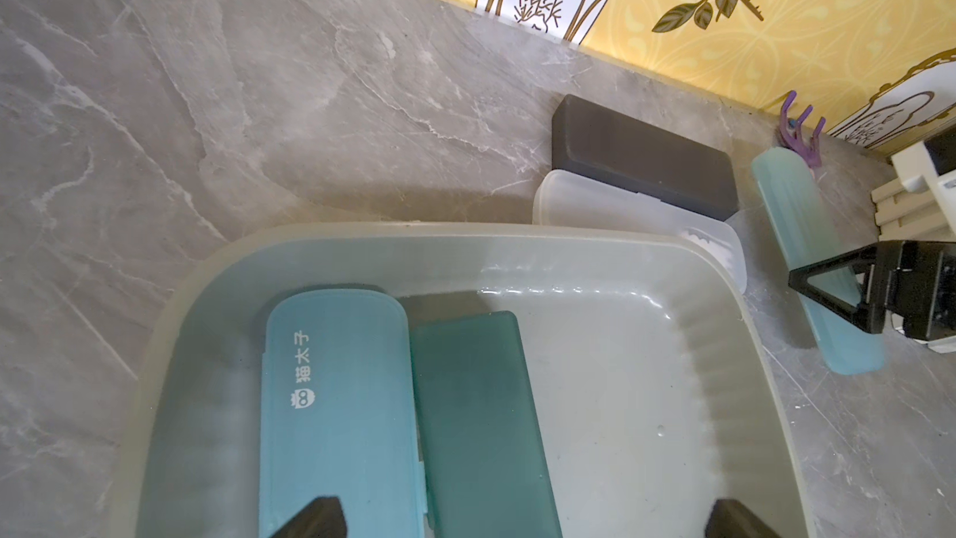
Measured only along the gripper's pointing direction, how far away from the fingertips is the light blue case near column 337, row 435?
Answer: 3.4 in
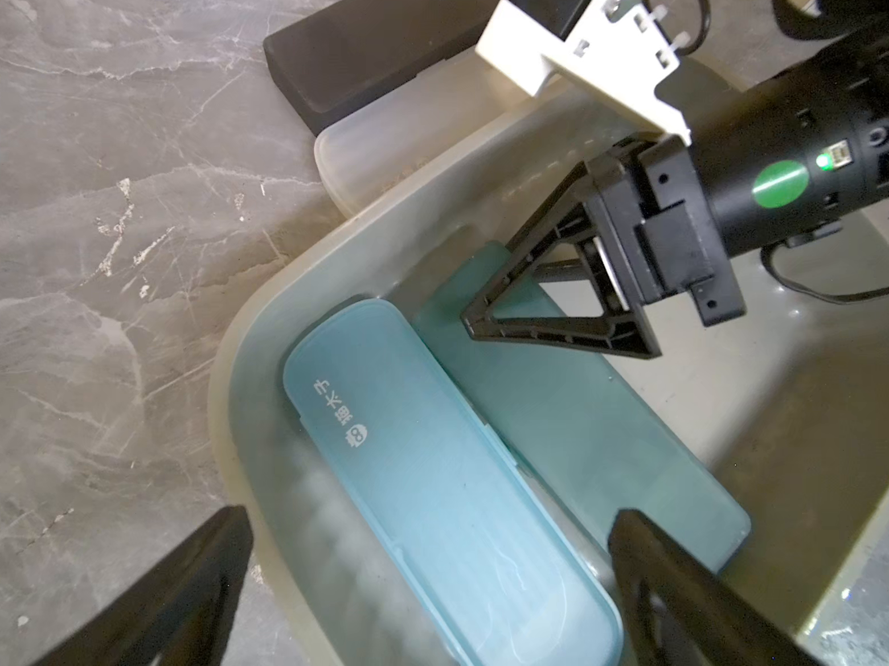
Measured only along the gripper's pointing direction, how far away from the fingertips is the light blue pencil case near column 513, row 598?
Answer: 1.7 in
